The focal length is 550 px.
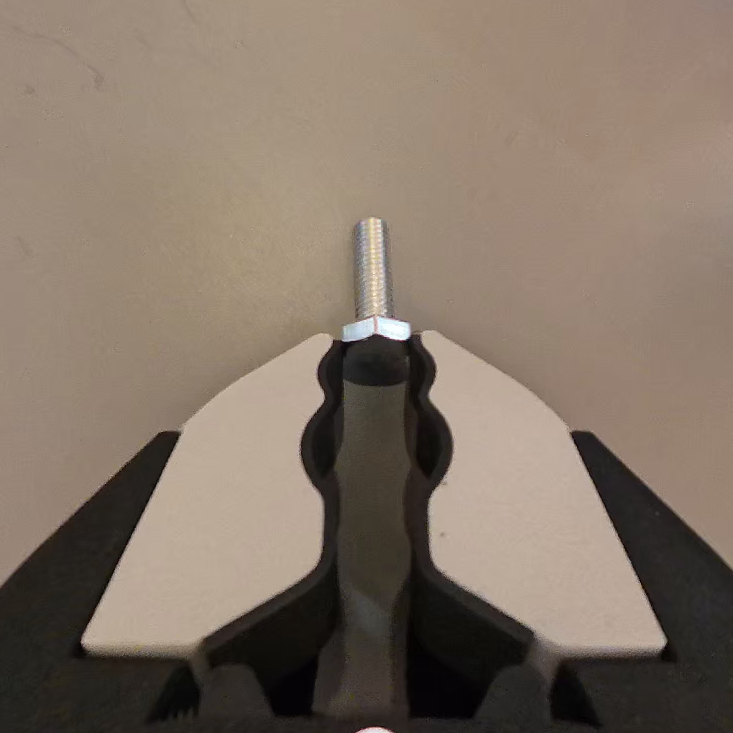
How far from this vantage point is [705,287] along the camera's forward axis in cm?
16.2

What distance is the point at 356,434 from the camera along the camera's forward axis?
5.65 inches

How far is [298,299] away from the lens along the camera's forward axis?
0.15 meters

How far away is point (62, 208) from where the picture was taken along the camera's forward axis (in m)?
0.15

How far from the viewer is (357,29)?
0.17m

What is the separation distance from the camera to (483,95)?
0.550 ft

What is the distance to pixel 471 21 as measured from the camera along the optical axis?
172 mm
